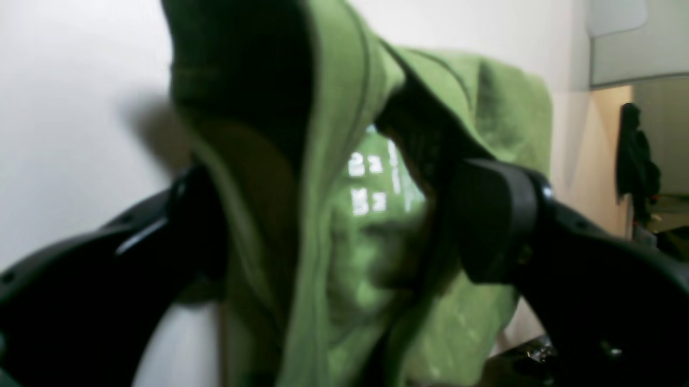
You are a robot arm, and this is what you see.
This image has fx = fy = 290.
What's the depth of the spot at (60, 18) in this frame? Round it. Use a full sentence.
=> The camera is separated from the spot at (60, 18) by 7 centimeters.
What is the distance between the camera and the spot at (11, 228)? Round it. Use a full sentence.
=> In this image, the depth of the spot at (11, 228) is roughly 7 centimeters.
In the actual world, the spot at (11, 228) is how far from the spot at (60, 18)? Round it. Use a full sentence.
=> From the spot at (11, 228) to the spot at (60, 18) it is 5 centimeters.
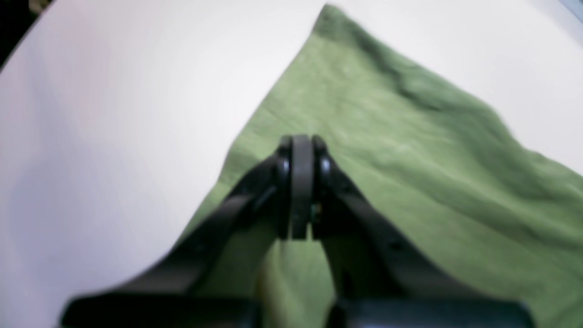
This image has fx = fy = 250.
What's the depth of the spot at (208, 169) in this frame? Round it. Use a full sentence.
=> The camera is separated from the spot at (208, 169) by 18 centimeters.
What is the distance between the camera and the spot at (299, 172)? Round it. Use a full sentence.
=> In this image, the depth of the spot at (299, 172) is roughly 10 centimeters.
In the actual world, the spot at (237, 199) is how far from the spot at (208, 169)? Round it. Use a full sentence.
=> From the spot at (237, 199) to the spot at (208, 169) it is 11 centimeters.
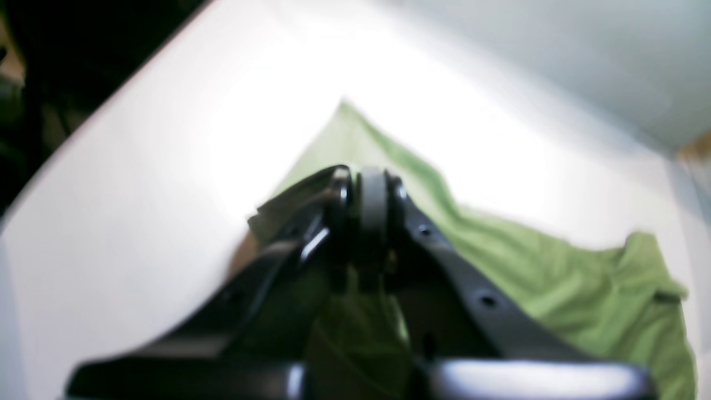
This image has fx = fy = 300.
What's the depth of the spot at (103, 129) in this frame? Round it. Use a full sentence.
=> The camera is separated from the spot at (103, 129) by 34 centimeters.
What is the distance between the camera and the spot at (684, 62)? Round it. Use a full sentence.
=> In this image, the depth of the spot at (684, 62) is roughly 51 centimeters.
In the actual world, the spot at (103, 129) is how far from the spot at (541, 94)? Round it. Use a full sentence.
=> From the spot at (103, 129) to the spot at (541, 94) it is 71 centimeters.
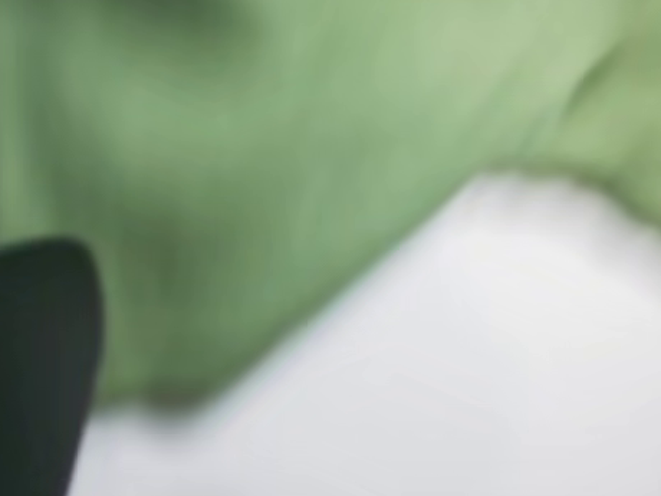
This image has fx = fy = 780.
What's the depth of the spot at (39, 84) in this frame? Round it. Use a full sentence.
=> The camera is separated from the spot at (39, 84) by 16 centimeters.
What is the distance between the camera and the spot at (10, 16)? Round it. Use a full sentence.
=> In this image, the depth of the spot at (10, 16) is roughly 16 centimeters.
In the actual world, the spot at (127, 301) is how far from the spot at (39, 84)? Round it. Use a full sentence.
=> From the spot at (127, 301) to the spot at (39, 84) it is 5 centimeters.
